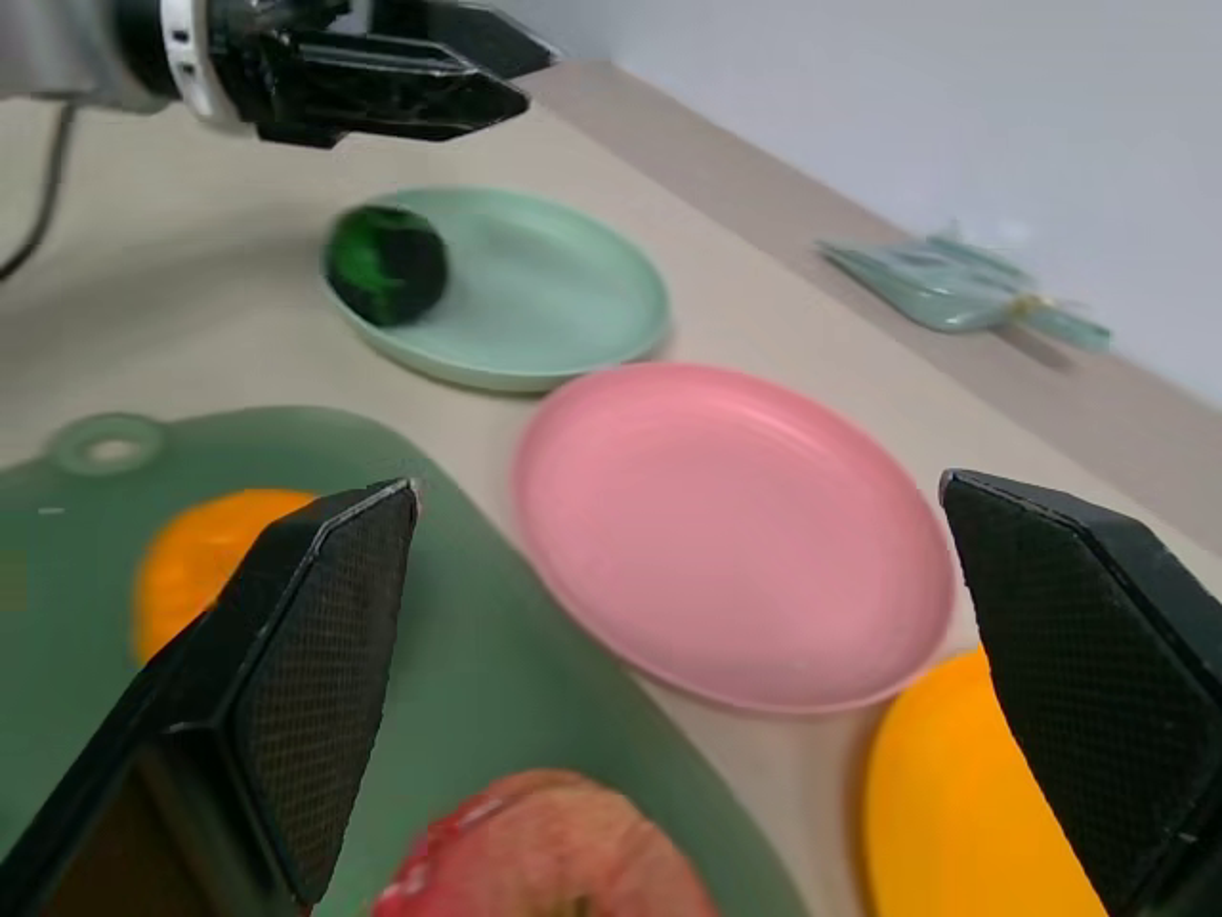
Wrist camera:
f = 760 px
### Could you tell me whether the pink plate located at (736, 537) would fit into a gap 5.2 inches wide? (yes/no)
No.

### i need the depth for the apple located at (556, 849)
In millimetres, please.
170 millimetres.

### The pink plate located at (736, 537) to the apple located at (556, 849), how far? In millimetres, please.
194 millimetres.

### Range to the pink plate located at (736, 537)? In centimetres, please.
34.2 centimetres.

